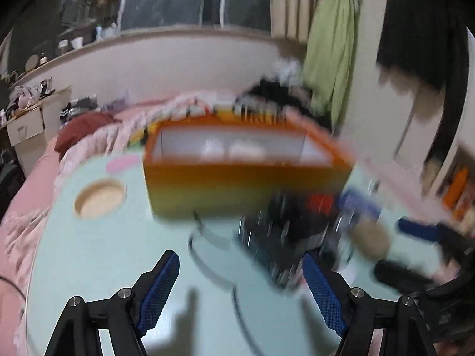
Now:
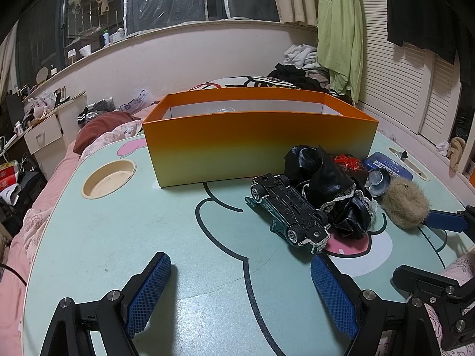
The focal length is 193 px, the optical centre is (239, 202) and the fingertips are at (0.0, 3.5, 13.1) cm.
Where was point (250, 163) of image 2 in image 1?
[237, 199]
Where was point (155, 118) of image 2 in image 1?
[151, 152]
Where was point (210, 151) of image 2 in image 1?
[203, 191]
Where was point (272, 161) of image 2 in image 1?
[256, 200]
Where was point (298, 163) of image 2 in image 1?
[280, 212]
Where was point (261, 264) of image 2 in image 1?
[247, 289]
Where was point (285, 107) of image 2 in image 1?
[269, 147]
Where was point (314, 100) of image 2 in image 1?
[296, 138]
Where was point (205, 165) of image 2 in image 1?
[197, 200]
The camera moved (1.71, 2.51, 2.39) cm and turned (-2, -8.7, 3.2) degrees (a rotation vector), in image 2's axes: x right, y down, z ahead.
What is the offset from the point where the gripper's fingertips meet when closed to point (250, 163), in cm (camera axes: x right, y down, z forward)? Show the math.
Same point in image 1: (237, 199)
Lens distortion: small
With the camera's turn undone = (237, 199) rotated by (2, 8.7, -3.2) degrees = (266, 191)
Shift in y = 191 - 163 = 28 px
Pixels from centre = 191 - 202 = -11 px
Depth = (focal length × move down - pixels from centre × move ahead) / shift = (193 × 2.51 - (-11) × 2.39) / 28 = (484.43 - (-26.29)) / 28 = 510.72 / 28 = 18.2 cm
Right of the camera = (x - centre x) × depth / focal length = (250 - 239) × 18.2 / 193 = 1.0 cm
Down from the camera = (y - centre y) × depth / focal length = (163 - 202) × 18.2 / 193 = -3.7 cm
From the fingertips = (right, down, depth) - fingertips = (1.0, -3.7, 18.2) - (0.0, 3.5, 13.1) = (1.0, -7.2, 5.1) cm
Is that point where the fingertips would close? no
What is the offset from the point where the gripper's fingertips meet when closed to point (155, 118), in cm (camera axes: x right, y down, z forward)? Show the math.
Same point in image 1: (151, 152)
Lens distortion: too large to triangulate
Depth ≈ 16.5 cm
Right of the camera ≈ -8.3 cm
Down from the camera ≈ -8.4 cm
From the fingertips = (right, down, depth) - fingertips = (-8.3, -8.4, 16.5) - (0.0, 3.5, 13.1) = (-8.3, -11.9, 3.4) cm
Is that point where the fingertips would close? no
